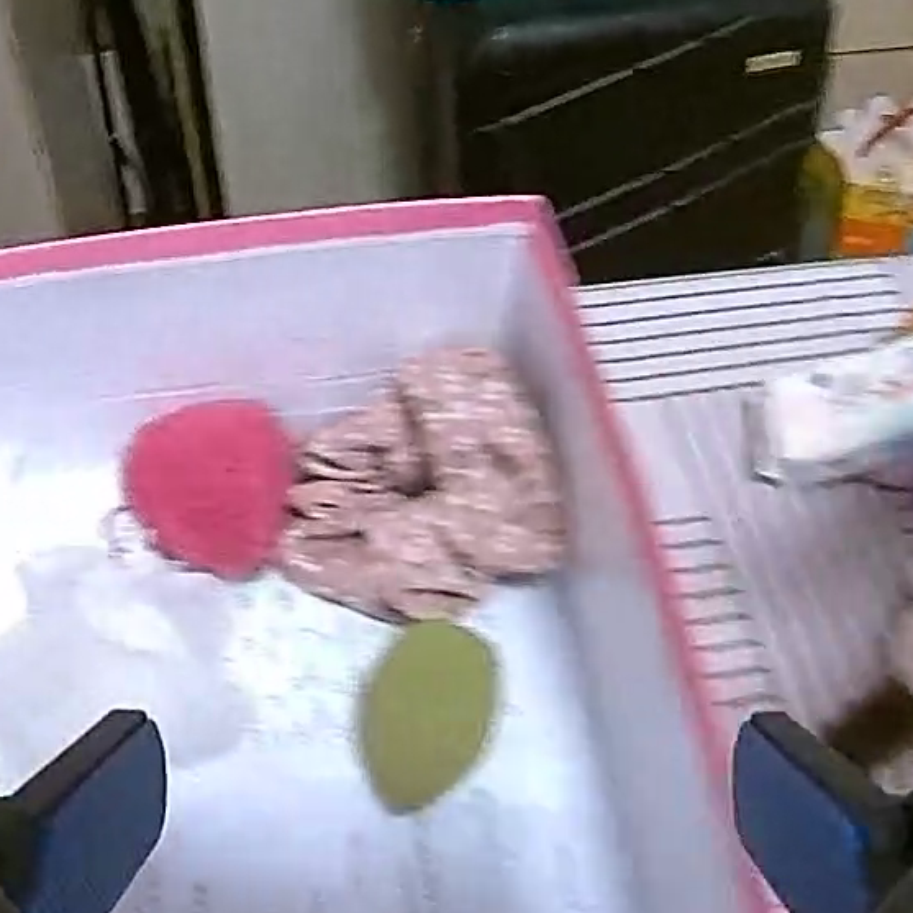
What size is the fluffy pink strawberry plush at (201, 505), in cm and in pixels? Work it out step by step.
Real span: about 5.5 cm
Edges: (192, 565), (218, 402)
Span in pixels = sqrt((218 - 192)^2 + (565 - 402)^2) = 165 px
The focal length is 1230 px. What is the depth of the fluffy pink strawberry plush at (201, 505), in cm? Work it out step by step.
Distance from the camera = focal length * real span / span in pixels = 1230 * 5.5 / 165 = 41.0 cm
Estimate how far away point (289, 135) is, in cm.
118.8
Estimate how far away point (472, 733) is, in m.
0.367
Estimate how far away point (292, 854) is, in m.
0.344
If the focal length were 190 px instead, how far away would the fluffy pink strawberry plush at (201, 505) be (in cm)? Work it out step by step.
Distance from the camera = focal length * real span / span in pixels = 190 * 5.5 / 165 = 6.3 cm
